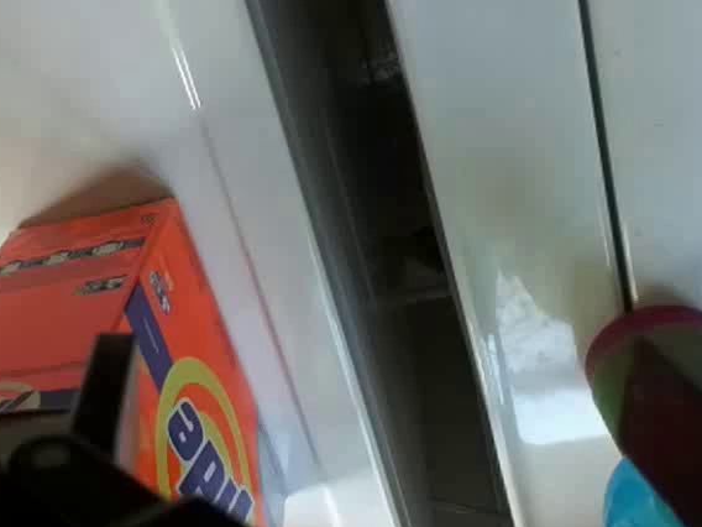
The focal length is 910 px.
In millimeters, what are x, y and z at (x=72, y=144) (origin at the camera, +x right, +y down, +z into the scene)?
(-148, -64, 469)

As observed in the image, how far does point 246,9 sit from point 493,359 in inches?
9.69

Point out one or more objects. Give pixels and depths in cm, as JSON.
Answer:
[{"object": "orange box", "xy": [64, 286], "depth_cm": 40.7}]

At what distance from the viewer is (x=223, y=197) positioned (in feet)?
1.601

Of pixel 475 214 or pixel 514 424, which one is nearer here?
pixel 475 214

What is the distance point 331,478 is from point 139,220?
0.226 meters

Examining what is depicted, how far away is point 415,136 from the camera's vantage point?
50.4 cm

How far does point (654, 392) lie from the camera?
0.522 ft

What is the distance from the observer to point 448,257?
51.8 centimetres

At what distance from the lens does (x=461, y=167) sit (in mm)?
483

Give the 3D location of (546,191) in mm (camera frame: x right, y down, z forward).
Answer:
(98, -37, 488)

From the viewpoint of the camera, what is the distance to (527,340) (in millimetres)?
536

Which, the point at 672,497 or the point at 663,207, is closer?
the point at 672,497

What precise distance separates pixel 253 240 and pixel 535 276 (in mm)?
154

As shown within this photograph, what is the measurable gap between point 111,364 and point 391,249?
419mm

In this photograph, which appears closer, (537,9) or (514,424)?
(537,9)

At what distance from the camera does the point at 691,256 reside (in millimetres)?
506

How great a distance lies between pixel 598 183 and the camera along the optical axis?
48.5 centimetres
